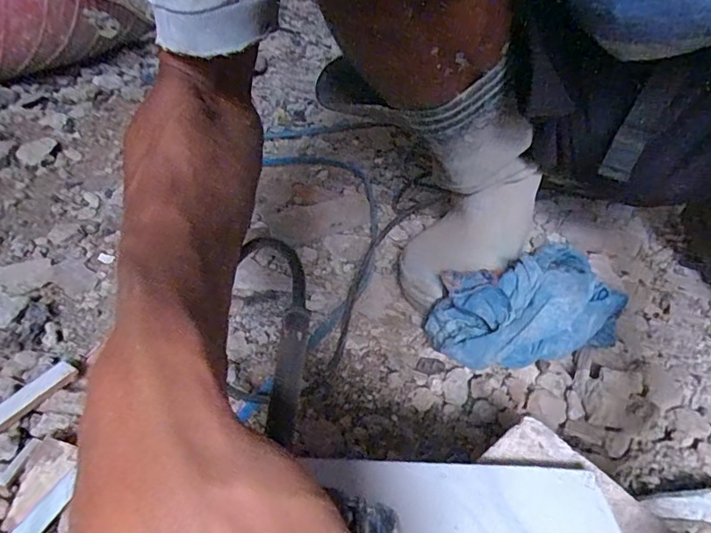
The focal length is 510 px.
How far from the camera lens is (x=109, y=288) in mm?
489

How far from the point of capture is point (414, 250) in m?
0.52

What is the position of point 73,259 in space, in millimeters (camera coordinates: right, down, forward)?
(-290, -7, 521)

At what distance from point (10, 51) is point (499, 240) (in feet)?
2.61

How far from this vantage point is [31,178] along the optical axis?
0.63 meters

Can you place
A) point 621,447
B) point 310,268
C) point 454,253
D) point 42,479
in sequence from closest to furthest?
point 42,479, point 621,447, point 454,253, point 310,268

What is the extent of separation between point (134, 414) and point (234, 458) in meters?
0.03

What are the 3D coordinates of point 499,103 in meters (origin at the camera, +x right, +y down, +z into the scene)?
(0.107, -0.121, 0.376)

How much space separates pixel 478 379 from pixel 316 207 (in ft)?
0.96

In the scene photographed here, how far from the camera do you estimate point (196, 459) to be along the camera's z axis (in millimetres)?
121

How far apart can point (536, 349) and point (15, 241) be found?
53.2 cm

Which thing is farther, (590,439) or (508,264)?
(508,264)

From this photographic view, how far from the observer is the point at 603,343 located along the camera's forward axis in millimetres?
466

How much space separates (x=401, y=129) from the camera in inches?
33.56

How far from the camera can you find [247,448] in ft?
0.42

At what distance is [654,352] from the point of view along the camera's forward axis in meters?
0.48

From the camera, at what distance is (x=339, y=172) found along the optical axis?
2.340ft

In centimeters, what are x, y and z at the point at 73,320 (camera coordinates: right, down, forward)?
(-25.2, 4.8, 45.3)

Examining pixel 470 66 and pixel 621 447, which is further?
pixel 621 447

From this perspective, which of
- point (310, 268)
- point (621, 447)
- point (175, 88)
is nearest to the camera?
point (175, 88)

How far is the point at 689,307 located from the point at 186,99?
1.804ft

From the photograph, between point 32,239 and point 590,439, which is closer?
point 590,439

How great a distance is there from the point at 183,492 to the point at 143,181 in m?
0.17
